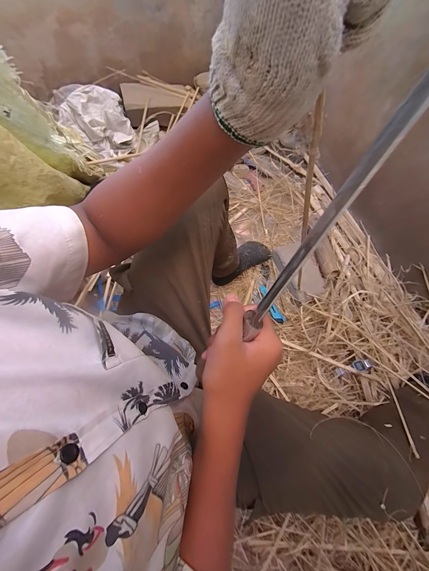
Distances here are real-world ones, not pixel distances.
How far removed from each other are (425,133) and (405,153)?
0.205 feet

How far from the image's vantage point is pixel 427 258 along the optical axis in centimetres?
69.0

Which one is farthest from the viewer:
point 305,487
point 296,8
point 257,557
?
point 257,557

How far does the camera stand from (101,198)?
0.823ft

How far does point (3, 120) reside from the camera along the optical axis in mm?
452

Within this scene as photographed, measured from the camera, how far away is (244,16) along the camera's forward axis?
10.3cm

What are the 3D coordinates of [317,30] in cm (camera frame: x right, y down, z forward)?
(4.4, -10.8, 10.1)

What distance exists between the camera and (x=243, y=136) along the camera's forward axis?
0.15 meters

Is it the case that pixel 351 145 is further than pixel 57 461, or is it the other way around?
pixel 351 145

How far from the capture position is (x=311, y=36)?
102 mm

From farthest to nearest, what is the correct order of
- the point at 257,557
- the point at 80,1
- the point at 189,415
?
the point at 80,1
the point at 257,557
the point at 189,415

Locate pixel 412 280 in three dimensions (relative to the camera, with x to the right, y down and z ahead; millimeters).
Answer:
(630, -15, 759)

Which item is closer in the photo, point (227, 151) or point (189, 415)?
point (227, 151)

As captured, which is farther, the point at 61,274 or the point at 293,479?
the point at 293,479

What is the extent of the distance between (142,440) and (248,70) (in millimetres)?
278

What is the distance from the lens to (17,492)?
5.12 inches

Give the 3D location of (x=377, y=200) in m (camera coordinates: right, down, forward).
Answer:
(0.537, -0.281, 0.785)

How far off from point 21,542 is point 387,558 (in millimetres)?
792

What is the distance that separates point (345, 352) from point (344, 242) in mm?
385

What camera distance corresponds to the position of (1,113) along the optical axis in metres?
0.44

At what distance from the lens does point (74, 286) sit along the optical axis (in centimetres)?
26.9

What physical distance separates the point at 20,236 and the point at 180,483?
282 millimetres

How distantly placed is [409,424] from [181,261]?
0.60 metres
